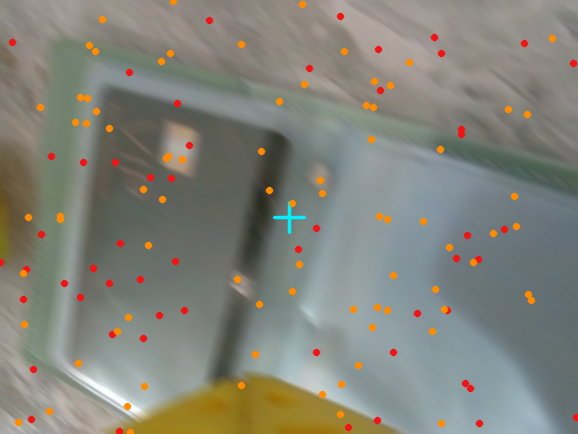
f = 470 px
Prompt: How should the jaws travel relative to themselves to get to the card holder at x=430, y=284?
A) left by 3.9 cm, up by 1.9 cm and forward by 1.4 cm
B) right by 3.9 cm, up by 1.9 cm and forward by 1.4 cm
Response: B) right by 3.9 cm, up by 1.9 cm and forward by 1.4 cm

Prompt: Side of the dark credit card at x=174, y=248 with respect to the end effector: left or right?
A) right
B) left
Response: B) left

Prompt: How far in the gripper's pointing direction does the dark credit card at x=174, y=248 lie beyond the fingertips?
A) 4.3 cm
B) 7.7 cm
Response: A) 4.3 cm

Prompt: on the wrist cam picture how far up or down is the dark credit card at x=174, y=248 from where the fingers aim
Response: up by 1.2 cm

